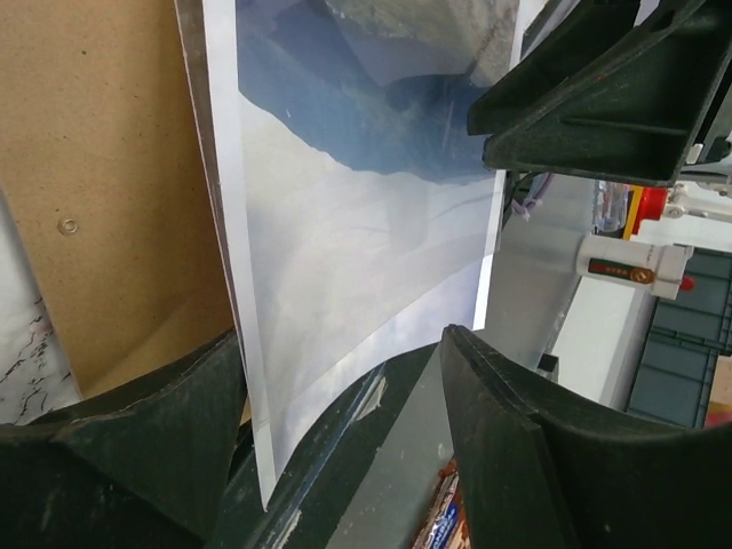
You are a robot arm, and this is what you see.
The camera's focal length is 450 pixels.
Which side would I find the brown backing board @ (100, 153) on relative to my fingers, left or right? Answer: left
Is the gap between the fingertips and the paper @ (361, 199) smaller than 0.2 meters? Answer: yes
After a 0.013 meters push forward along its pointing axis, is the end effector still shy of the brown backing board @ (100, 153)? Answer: yes
